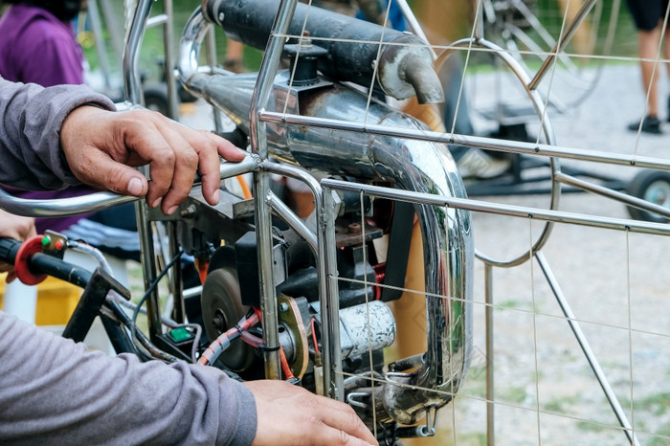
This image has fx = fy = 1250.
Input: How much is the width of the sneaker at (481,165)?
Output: Approximately 0.1 metres
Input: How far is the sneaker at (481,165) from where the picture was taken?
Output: Approximately 5.0 metres
